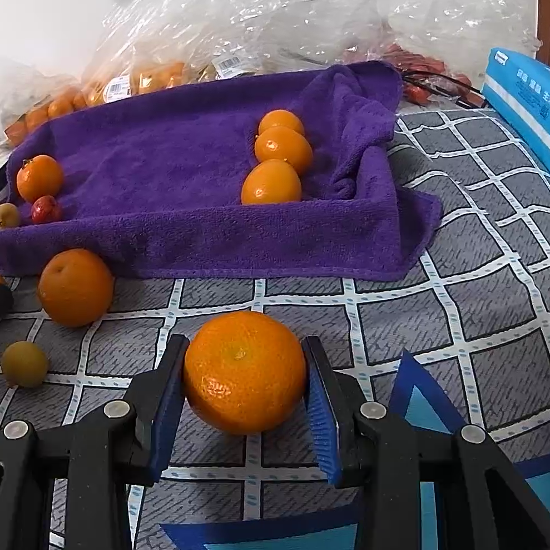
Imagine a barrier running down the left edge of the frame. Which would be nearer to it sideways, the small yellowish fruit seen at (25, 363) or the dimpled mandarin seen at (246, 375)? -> The small yellowish fruit
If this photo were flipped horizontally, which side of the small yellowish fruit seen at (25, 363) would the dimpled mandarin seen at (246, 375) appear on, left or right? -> Left
